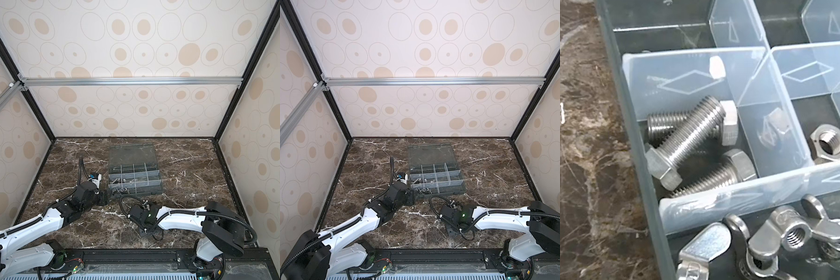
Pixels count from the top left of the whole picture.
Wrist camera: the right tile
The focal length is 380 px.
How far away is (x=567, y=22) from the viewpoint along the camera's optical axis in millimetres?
248

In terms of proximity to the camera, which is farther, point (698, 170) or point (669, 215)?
point (698, 170)

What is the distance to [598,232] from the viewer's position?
0.649 feet

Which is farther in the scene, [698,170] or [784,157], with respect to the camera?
[698,170]

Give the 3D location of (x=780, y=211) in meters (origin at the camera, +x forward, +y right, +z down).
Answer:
(0.199, 0.044, 0.036)

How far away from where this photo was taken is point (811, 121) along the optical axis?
25.3 cm

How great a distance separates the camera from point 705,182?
0.201 metres

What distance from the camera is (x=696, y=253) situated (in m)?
0.184

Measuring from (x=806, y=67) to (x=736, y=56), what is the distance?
50 millimetres

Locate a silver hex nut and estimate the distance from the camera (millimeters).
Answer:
[830, 142], 243 millimeters

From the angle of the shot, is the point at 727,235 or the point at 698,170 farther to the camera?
the point at 698,170

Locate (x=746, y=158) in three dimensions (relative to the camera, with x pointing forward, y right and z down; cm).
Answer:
(20.3, 2.5, 1.0)

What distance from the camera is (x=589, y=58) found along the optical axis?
241mm

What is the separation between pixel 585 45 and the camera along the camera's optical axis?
24.4 cm

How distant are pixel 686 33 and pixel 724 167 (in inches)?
3.84

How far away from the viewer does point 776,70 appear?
7.51 inches

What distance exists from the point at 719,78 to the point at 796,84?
5.7 cm

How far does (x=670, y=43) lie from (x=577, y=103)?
69mm
